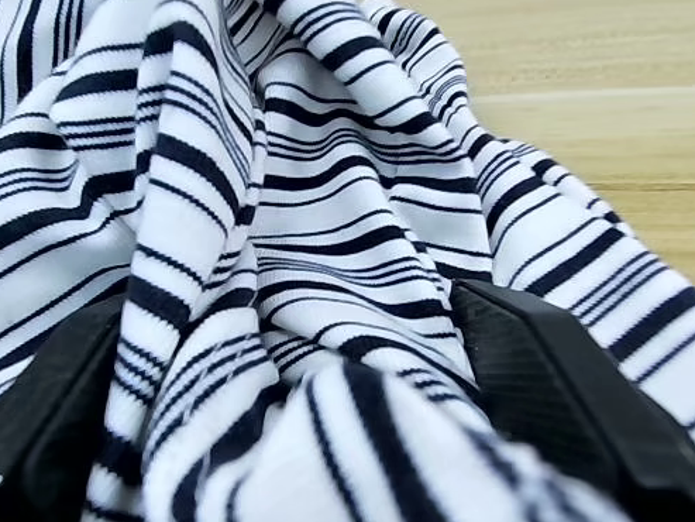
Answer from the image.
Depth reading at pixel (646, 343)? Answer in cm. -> 9
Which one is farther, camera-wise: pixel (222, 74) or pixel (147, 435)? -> pixel (222, 74)
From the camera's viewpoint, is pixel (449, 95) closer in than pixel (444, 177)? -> No
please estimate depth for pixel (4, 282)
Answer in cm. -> 8
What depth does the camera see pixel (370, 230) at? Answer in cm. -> 10
